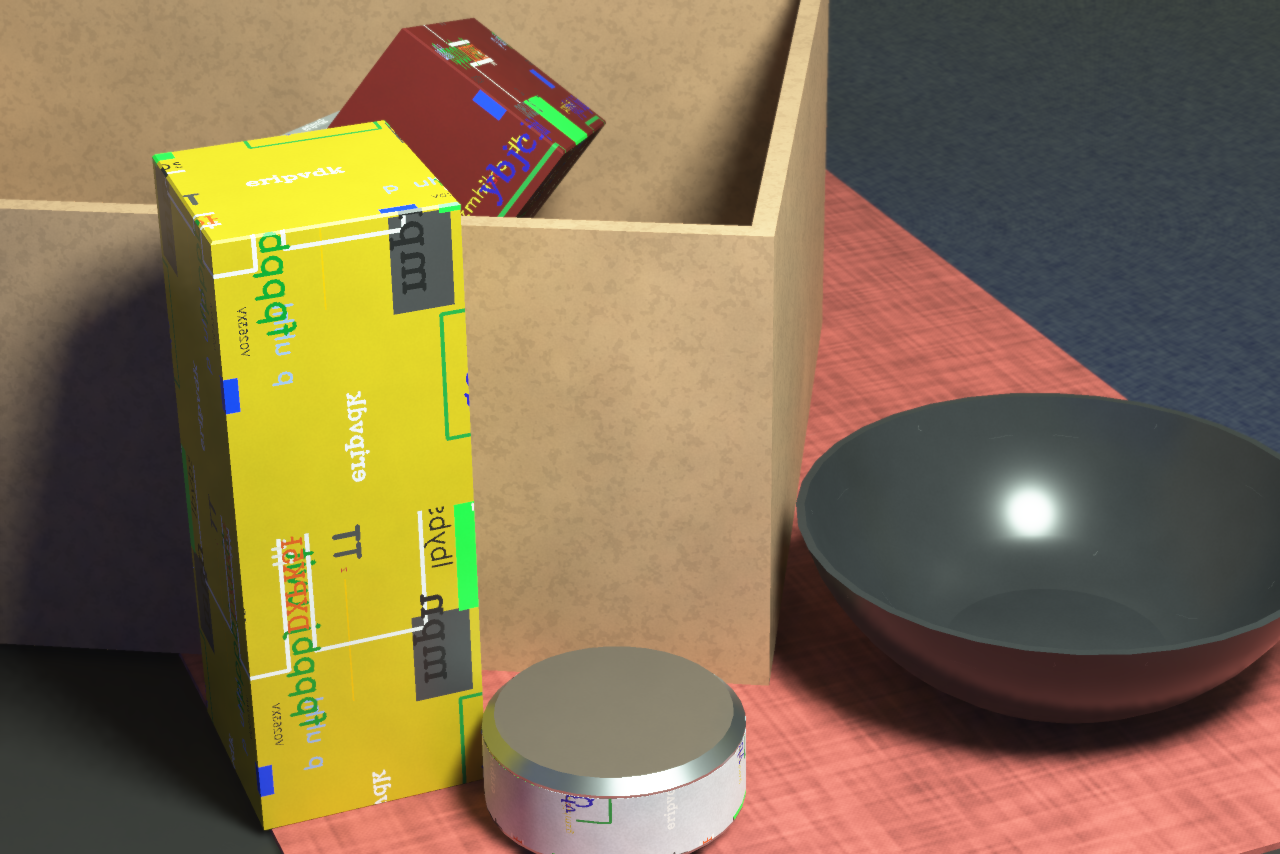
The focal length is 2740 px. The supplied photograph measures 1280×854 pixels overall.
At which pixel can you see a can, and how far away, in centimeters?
(614, 754), 85.5 centimeters

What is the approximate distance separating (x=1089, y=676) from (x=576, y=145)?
0.278 meters

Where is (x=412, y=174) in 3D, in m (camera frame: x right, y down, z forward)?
(-0.069, -0.077, 0.831)

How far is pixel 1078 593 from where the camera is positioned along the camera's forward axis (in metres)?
0.999

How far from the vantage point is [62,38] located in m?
1.192

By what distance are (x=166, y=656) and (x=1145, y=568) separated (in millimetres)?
357

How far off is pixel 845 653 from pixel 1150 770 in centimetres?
12.2

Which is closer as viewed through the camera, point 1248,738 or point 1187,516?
point 1248,738

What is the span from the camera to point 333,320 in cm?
81.1

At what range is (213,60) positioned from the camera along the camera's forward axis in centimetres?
118.8

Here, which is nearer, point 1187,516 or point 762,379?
point 762,379

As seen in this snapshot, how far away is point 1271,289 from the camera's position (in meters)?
2.806

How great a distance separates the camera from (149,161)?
1.214 metres

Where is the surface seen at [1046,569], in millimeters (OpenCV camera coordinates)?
(150, 53, 1011)

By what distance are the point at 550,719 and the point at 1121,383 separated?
1.817 m

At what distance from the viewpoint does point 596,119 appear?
3.641ft

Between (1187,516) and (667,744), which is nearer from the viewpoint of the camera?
(667,744)

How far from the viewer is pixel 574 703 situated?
88.1cm
